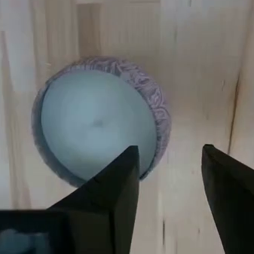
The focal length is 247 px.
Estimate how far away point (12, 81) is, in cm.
14.4
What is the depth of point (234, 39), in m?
0.116
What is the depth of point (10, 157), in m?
0.160
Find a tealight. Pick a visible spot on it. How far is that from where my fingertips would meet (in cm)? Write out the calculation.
Where the fingertips would meet: pixel (177, 161), depth ≈ 10.9 cm
Tealight: pixel (97, 130), depth ≈ 12.6 cm
Forward = object depth - fingertip depth = 12.6 - 10.9 = 1.7 cm
Right of the fingertips ≈ -3.9 cm
Down from the fingertips ≈ -1.3 cm
Distance = √(forward² + right² + down²) = √(1.7² + (-3.9)² + (-1.3)²) = 4.4 cm
